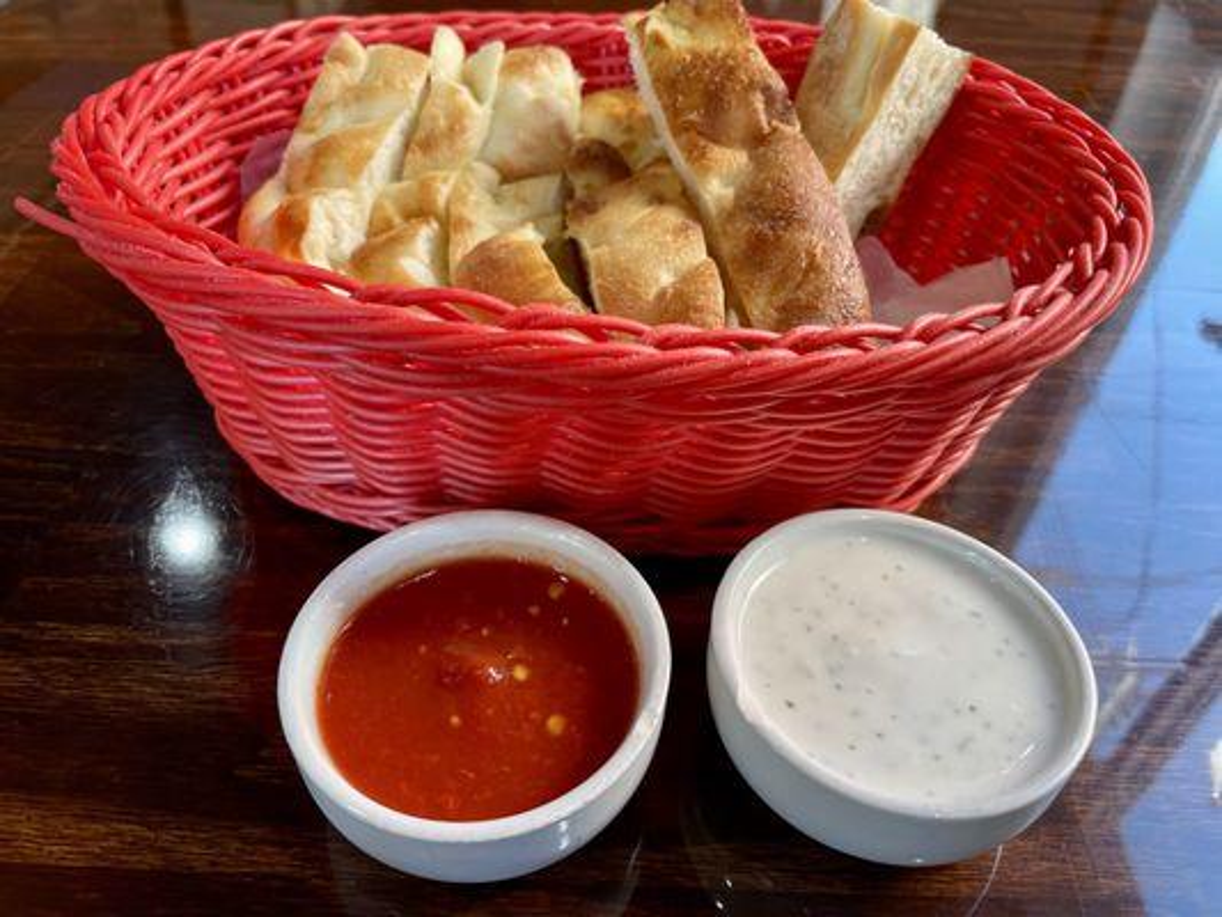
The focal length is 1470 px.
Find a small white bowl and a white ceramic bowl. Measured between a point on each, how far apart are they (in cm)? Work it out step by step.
Small white bowl: at (494, 833), depth: about 25.5 cm
White ceramic bowl: at (856, 803), depth: about 26.0 cm
Gap across the image: about 6.4 cm
Depth gap = 26.0 - 25.5 = 0.5 cm
Total distance = sqrt(gap across the image^2 + depth gap^2) = sqrt(6.4^2 + 0.5^2) = 6.4 cm
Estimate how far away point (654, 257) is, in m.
0.330
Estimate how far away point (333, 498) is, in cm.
33.0
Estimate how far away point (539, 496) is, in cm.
32.0
